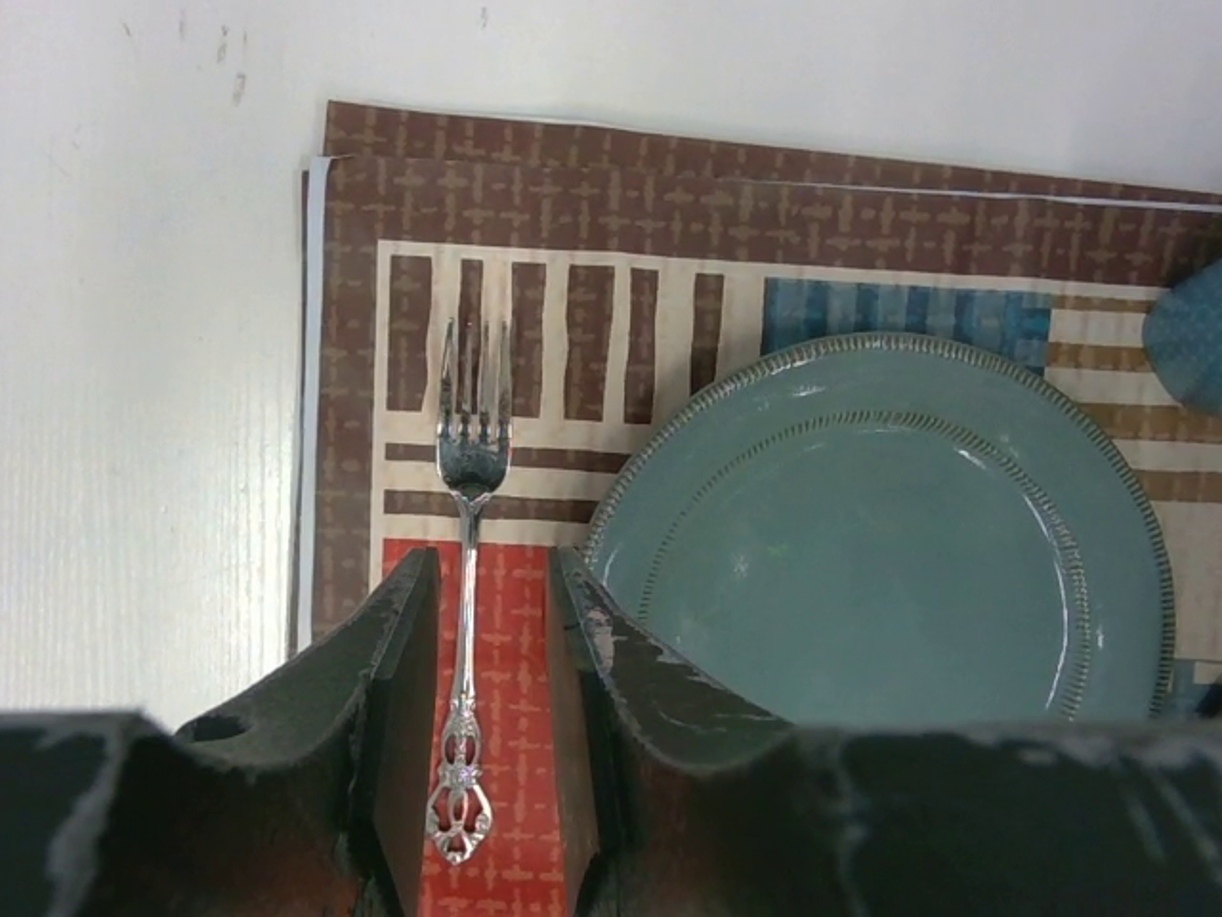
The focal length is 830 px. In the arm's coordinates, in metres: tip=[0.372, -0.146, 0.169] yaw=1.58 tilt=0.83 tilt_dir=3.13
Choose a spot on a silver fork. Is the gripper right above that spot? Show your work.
Silver fork: at (474, 409)
Spot straight below the gripper: (482, 490)
Error right in the picture ≈ -0.003 m
Error up in the picture ≈ 0.030 m
Picture right, in the arm's axes = (cos(yaw), sin(yaw)) = (cos(1.58), sin(1.58)) = (-0.009, 1.000)
Picture up, in the arm's axes = (-sin(yaw), cos(yaw)) = (-1.000, -0.009)
Move = error right × picture right + error up × picture up = -0.003 × (-0.009, 1.000) + 0.030 × (-1.000, -0.009) = (-0.030, -0.003) m
Target = tip + move = (0.372, -0.146) + (-0.030, -0.003) = (0.342, -0.149) m
Length of the move = √((-0.030)² + (-0.003)²) = 0.030 m
Lined up (within 0.02 m)? 0.030 ≥ 0.02, so no
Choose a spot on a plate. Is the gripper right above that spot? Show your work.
Plate: at (879, 539)
Spot straight below the gripper: (482, 490)
Error right in the picture ≈ 0.146 m
Error up in the picture ≈ -0.018 m
Picture right, in the arm's axes = (cos(yaw), sin(yaw)) = (cos(1.58), sin(1.58)) = (-0.009, 1.000)
Picture up, in the arm's axes = (-sin(yaw), cos(yaw)) = (-1.000, -0.009)
Move = error right × picture right + error up × picture up = 0.146 × (-0.009, 1.000) + (-0.018) × (-1.000, -0.009) = (0.017, 0.146) m
Target = tip + move = (0.372, -0.146) + (0.017, 0.146) = (0.389, 0.000) m
Length of the move = √(0.017² + 0.146²) = 0.147 m
Lined up (within 0.02 m)? 0.147 ≥ 0.02, so no
